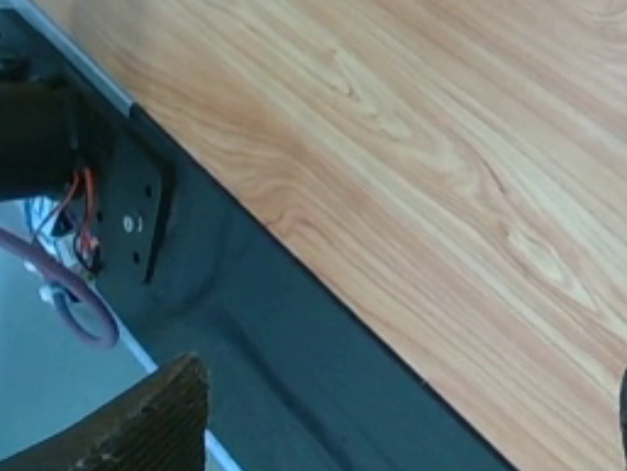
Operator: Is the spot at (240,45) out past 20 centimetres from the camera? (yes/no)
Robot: yes
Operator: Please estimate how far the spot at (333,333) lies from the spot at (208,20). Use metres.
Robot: Estimated: 0.152 metres.
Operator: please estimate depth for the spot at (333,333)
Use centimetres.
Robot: 39.4 centimetres.
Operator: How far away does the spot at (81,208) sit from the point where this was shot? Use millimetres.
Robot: About 532 millimetres.
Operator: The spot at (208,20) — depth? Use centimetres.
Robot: Depth: 43.3 centimetres.
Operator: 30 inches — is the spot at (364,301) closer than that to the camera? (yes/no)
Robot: yes
